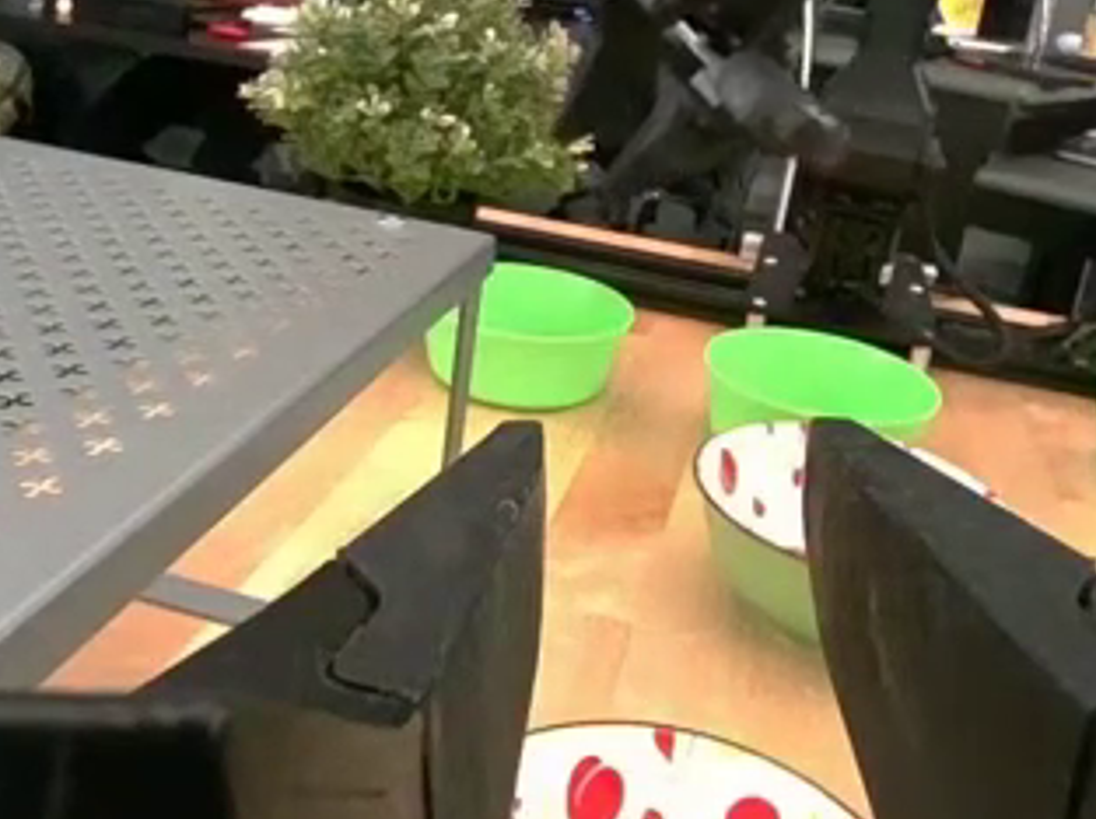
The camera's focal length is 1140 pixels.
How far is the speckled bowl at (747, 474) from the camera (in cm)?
46.0
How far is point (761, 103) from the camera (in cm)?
49.1
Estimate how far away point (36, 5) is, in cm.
219.6
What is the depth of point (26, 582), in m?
0.162
